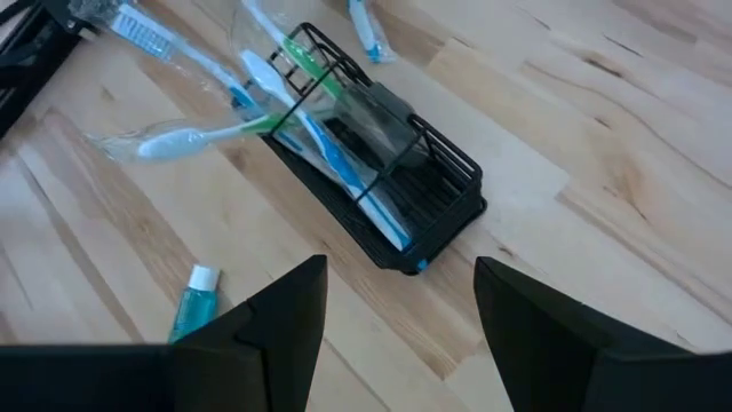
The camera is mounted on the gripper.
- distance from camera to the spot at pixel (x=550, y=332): 0.068 meters
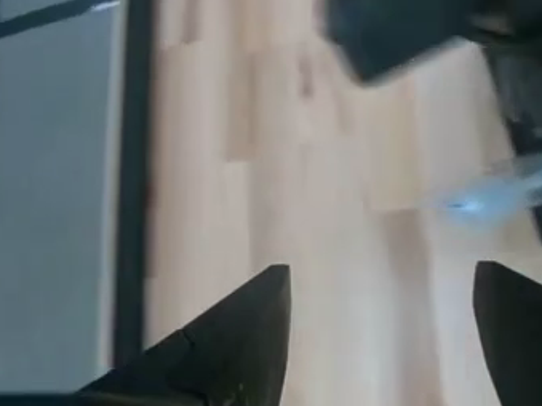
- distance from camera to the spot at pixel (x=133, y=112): 0.462 meters
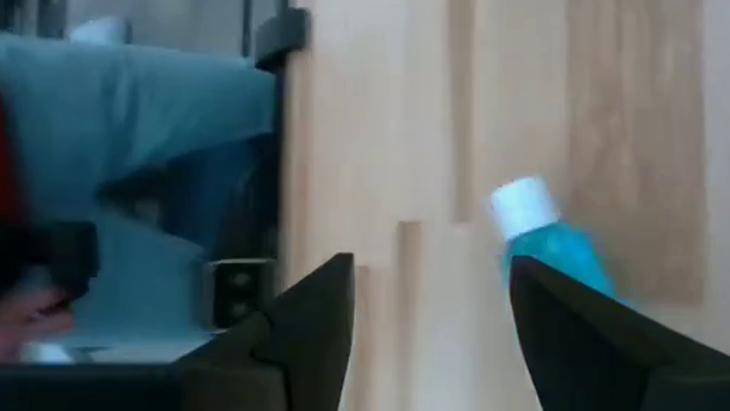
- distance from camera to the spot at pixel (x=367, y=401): 0.248 meters
